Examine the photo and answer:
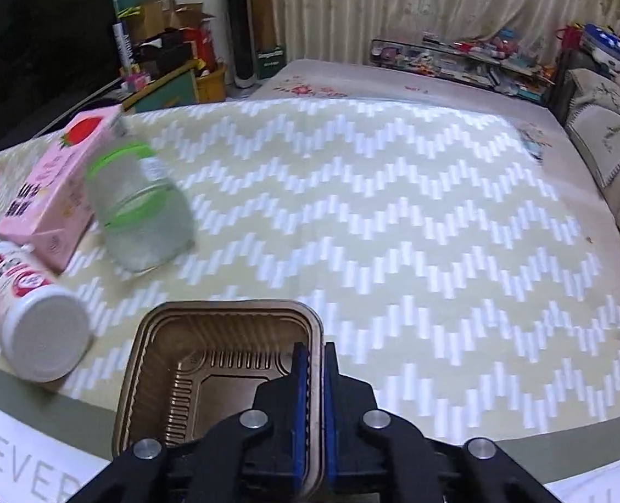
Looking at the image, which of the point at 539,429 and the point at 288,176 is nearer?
the point at 539,429

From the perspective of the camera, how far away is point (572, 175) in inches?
45.33

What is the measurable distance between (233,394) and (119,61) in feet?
6.508

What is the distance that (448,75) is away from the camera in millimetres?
1850

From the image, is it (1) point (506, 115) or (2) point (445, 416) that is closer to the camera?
(2) point (445, 416)

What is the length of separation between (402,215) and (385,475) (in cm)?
14.4

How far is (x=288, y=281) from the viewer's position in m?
0.156

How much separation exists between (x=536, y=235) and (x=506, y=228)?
0.066 feet

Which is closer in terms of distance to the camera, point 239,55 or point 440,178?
point 440,178

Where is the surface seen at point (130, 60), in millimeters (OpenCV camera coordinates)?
(-961, -1048, 1417)

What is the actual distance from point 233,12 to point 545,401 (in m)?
2.343

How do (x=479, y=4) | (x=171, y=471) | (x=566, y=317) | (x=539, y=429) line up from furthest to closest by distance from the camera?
(x=479, y=4)
(x=566, y=317)
(x=539, y=429)
(x=171, y=471)

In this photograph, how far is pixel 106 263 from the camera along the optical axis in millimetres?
168

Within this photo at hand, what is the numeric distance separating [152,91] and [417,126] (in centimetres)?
172.0

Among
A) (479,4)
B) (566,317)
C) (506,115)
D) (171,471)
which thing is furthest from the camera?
(479,4)

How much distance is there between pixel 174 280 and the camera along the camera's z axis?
159 mm

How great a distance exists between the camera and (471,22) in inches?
73.17

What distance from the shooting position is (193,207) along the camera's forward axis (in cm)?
19.5

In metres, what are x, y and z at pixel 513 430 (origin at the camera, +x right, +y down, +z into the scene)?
(0.082, 0.071, 0.103)

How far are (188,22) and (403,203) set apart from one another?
217.0cm

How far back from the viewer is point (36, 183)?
162 mm

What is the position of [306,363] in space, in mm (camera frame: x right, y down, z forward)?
(-1, 36, 103)

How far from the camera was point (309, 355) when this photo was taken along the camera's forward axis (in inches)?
4.17
